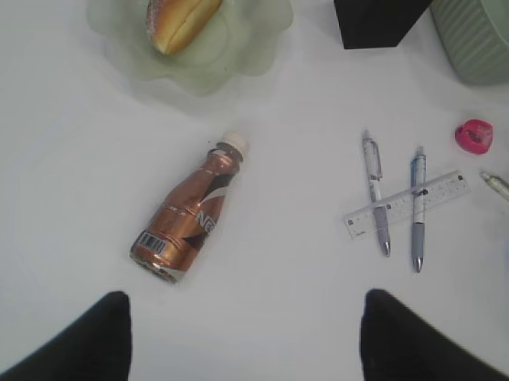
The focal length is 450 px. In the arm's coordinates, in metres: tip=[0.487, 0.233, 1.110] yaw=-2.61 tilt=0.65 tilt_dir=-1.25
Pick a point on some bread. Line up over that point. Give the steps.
Bread: pixel (175, 22)
Going straight down, the gripper lands at: (186, 323)
Gap right in the picture ≈ -0.026 m
Gap up in the picture ≈ 0.305 m
Picture right, in the arm's axes = (cos(yaw), sin(yaw)) = (cos(-2.61), sin(-2.61)) = (-0.862, -0.507)
Picture up, in the arm's axes = (-sin(yaw), cos(yaw)) = (0.507, -0.862)
Move = gap right × picture right + gap up × picture up = -0.026 × (-0.862, -0.507) + 0.305 × (0.507, -0.862) = (0.177, -0.250) m
New position = tip + move = (0.487, 0.233) + (0.177, -0.250) = (0.664, -0.017) m
Distance to move = √(0.177² + (-0.250)²) = 0.306 m
Lined up already (within 0.02 m)? 0.306 ≥ 0.02, so no
